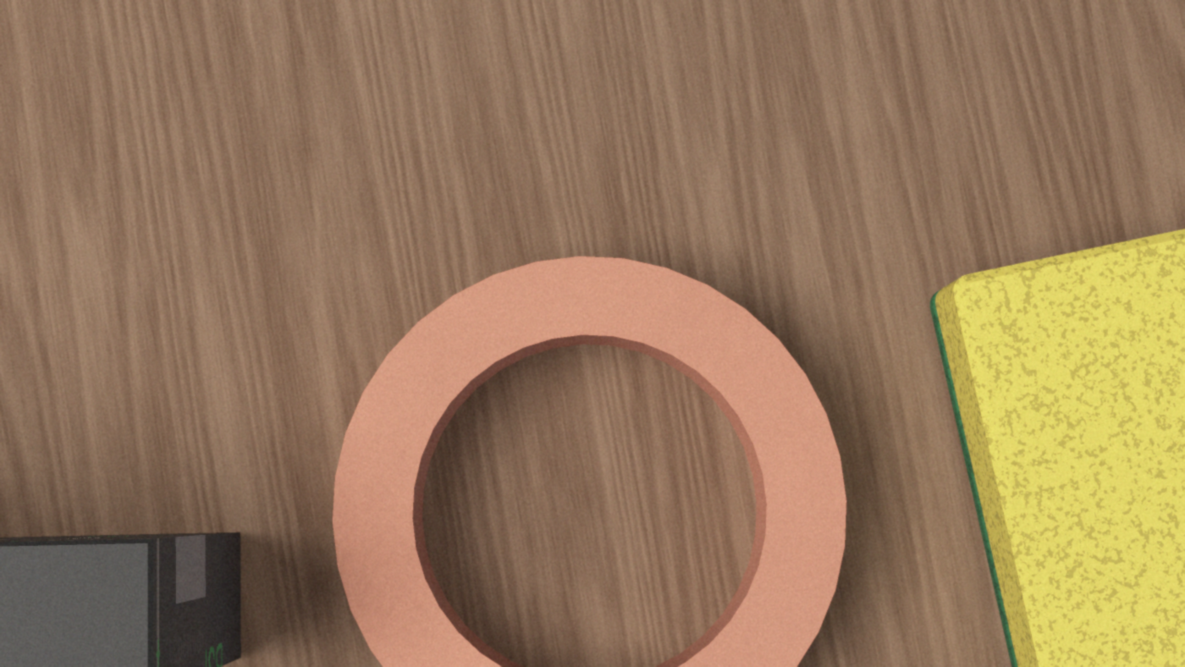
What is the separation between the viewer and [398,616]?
394mm

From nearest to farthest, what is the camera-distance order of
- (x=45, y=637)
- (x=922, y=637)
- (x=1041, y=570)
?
(x=45, y=637), (x=1041, y=570), (x=922, y=637)

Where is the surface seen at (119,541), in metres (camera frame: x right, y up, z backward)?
(-0.085, -0.038, -0.334)

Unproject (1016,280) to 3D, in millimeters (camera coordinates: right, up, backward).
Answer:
(90, 11, -395)

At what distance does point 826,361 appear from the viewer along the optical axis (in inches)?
16.69

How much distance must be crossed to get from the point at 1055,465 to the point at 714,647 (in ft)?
0.269

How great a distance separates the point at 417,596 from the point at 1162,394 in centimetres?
16.4

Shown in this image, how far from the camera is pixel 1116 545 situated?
39.0cm

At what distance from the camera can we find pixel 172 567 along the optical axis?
0.349 meters

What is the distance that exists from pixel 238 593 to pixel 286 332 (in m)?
0.060

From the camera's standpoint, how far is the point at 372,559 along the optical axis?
39.6 centimetres

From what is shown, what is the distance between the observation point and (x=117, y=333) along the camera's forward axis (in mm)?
424

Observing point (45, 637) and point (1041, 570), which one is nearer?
point (45, 637)

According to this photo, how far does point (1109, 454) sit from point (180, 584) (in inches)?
7.60

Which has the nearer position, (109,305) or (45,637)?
(45,637)

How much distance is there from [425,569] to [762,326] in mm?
90

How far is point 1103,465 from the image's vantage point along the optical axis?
0.391 metres

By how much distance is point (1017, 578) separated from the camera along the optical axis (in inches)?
15.43

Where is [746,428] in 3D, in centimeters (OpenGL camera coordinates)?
(3.3, -2.1, -39.8)

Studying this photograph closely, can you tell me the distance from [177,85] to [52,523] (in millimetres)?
104

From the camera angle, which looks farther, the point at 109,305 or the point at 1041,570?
the point at 109,305

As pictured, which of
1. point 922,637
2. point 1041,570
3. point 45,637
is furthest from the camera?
point 922,637

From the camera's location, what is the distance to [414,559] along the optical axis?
39.6cm
